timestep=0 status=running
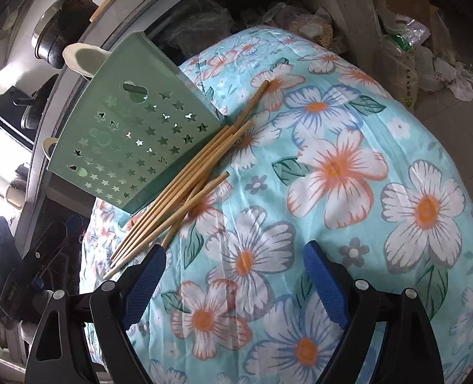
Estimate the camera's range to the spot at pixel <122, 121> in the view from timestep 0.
14.8 cm
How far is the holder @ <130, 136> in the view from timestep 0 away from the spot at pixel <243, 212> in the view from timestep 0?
12.7 cm
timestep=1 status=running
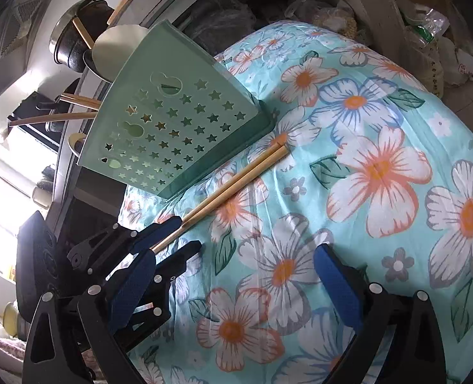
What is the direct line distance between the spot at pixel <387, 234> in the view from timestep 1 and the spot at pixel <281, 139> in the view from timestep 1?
11.4 cm
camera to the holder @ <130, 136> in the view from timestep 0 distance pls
16.3 cm
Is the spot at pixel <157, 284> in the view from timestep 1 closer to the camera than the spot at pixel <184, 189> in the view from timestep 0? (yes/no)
yes
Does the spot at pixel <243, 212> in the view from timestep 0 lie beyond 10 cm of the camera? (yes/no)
yes
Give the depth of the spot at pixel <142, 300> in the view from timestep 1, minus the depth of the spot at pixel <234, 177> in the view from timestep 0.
-4.4 cm
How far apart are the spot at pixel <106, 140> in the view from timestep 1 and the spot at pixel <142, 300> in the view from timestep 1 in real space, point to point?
15.3 cm
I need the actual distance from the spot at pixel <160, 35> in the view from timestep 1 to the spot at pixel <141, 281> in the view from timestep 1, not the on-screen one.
15.6 cm
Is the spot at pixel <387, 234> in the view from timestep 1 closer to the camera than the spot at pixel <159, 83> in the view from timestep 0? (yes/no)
yes
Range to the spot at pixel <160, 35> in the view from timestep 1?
9.6 cm
